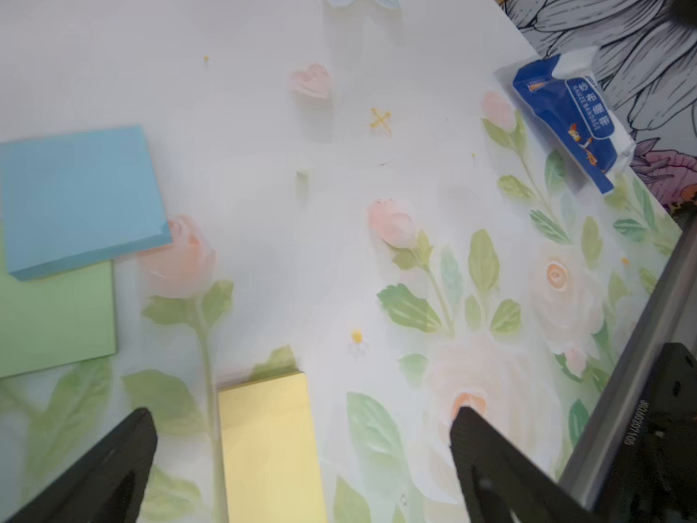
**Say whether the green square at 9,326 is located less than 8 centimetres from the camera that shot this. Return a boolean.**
False

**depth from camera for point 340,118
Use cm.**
About 26.8 centimetres

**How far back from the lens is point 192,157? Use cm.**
About 21.0 centimetres

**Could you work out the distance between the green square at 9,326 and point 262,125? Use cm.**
About 19.5 centimetres

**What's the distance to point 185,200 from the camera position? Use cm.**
About 20.1 centimetres

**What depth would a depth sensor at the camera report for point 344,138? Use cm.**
About 26.5 centimetres

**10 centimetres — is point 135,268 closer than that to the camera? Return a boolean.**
False

